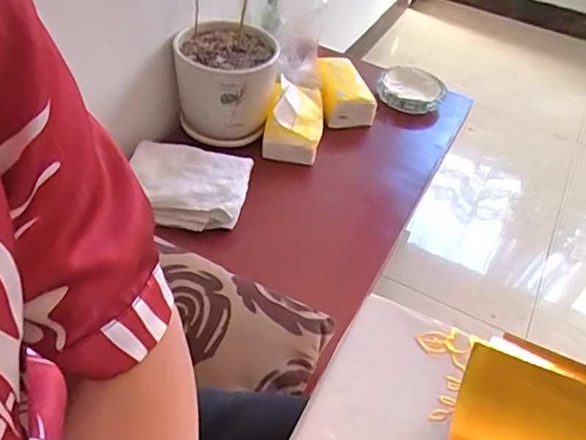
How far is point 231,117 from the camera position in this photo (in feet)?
3.023

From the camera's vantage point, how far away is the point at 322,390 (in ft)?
1.340

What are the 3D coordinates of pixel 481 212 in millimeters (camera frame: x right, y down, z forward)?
(939, -39, 2707)

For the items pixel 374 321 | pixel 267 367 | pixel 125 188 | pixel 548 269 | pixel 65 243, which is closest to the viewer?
pixel 65 243

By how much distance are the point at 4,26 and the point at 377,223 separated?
2.406ft

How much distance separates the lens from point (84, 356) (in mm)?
291

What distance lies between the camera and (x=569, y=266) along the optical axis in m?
2.527

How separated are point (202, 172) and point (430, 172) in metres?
0.383

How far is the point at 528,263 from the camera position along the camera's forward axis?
2723 millimetres

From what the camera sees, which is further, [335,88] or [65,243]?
[335,88]

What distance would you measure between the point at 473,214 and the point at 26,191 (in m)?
2.795

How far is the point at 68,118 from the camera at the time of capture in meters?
0.250

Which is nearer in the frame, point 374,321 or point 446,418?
point 446,418

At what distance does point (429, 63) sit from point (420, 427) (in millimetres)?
1761

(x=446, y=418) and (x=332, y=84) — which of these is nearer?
(x=446, y=418)

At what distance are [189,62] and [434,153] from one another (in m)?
0.445

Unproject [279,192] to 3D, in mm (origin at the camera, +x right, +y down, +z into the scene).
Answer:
(-23, -48, 942)

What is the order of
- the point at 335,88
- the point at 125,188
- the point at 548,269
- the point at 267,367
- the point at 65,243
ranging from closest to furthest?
the point at 65,243
the point at 125,188
the point at 267,367
the point at 335,88
the point at 548,269

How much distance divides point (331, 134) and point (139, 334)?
0.731 m

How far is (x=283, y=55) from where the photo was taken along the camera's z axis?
1068mm

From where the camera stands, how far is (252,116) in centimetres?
93.3

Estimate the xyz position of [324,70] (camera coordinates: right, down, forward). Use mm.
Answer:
(62, -291, 1060)

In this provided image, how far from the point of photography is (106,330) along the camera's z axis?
0.942 feet
